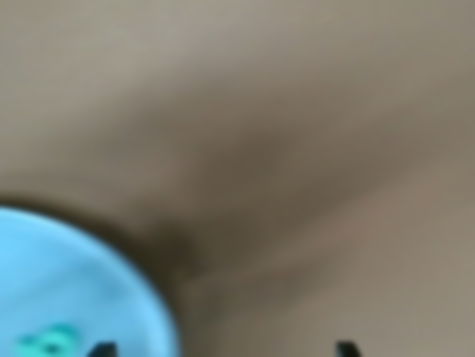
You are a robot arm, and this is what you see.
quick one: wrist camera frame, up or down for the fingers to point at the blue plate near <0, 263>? up
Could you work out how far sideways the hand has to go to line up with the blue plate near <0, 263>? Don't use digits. left one hundred twenty-eight millimetres
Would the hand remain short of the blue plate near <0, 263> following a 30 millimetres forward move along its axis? yes
